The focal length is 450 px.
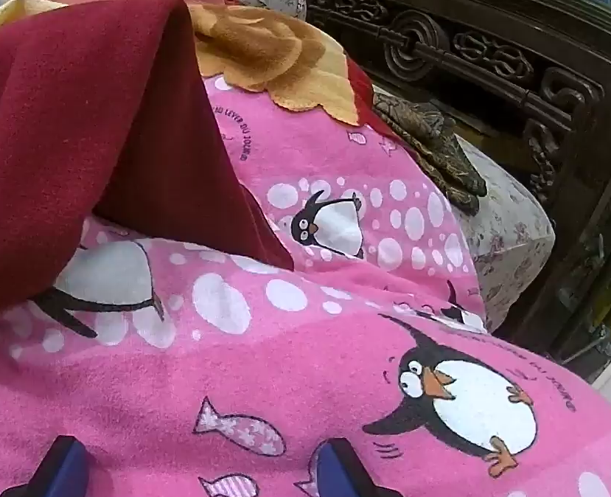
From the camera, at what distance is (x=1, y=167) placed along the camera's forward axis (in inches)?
3.75

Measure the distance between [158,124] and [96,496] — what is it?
114 mm

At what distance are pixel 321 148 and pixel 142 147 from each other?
17.4cm

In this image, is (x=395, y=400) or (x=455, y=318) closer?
(x=395, y=400)

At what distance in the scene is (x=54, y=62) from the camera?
0.106 metres

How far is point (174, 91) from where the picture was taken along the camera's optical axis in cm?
14.2

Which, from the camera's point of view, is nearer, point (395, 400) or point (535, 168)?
point (395, 400)

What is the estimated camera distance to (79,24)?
0.374 ft

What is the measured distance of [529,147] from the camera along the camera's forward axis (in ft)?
2.252

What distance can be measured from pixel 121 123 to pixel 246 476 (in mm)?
103

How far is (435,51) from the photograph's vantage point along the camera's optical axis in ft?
2.668

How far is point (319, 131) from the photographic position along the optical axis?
0.297 metres

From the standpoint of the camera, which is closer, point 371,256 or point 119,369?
point 119,369

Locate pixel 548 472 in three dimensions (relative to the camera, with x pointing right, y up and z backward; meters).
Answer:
(0.076, -0.059, -0.108)

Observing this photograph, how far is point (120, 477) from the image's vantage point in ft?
0.308

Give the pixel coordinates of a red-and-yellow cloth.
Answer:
(278, 57)

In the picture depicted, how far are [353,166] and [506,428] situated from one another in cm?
21.5

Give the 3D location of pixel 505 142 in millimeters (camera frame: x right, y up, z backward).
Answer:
(396, 216, -812)
